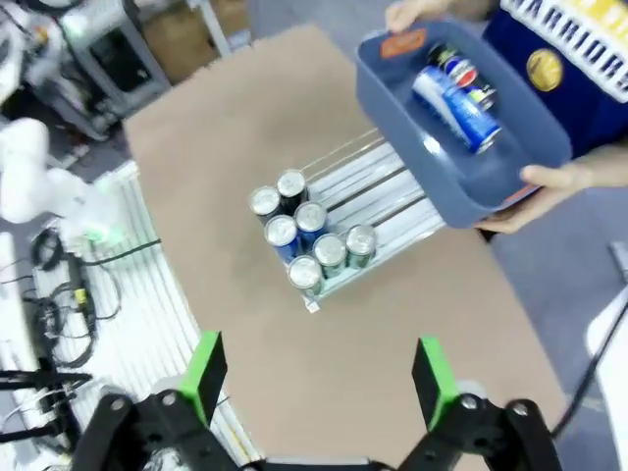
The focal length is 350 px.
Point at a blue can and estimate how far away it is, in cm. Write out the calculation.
Pixel: (310, 215)
Edges: (298, 229), (326, 222)
Apparent size = √((326 - 298)² + (229 - 222)²) = 29 px
Physical size ≈ 4.5 cm
Distance = focal length × physical size / apparent size = 350 × 4.5 / 29 = 54.3 cm
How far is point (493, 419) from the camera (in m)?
0.09
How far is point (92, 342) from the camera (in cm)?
82.1
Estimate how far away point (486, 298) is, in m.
0.64
